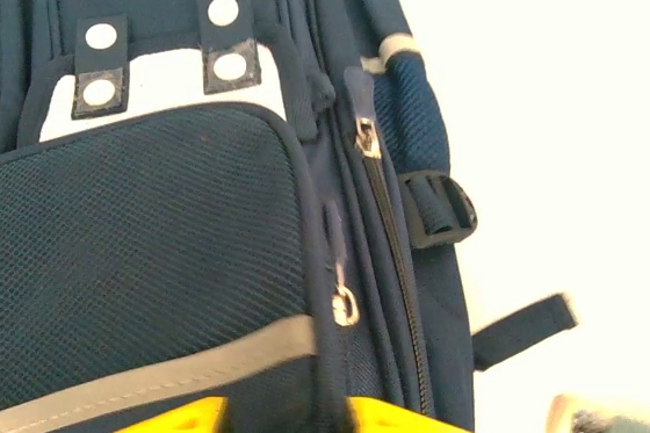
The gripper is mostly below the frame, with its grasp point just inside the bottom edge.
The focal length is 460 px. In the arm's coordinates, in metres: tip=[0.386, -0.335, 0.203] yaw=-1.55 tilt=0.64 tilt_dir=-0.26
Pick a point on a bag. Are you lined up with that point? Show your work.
Bag: pixel (76, 260)
Where the gripper would land if it went straight down: (284, 419)
Offset right in the image ≈ -0.051 m
Offset up in the image ≈ 0.037 m
Image right, in the arm's axes = (cos(yaw), sin(yaw)) = (cos(-1.55), sin(-1.55)) = (0.021, -1.000)
Image up, in the arm's axes = (-sin(yaw), cos(yaw)) = (1.000, 0.021)
Move = offset right * image right + offset up * image up = -0.051 * (0.021, -1.000) + 0.037 * (1.000, 0.021) = (0.036, 0.052) m
Target = tip + move = (0.386, -0.335) + (0.036, 0.052) = (0.422, -0.283) m
Distance to move = sqrt(0.036^2 + 0.052^2) = 0.063 m
Lined up (within 0.02 m)? 0.063 >= 0.02, so no
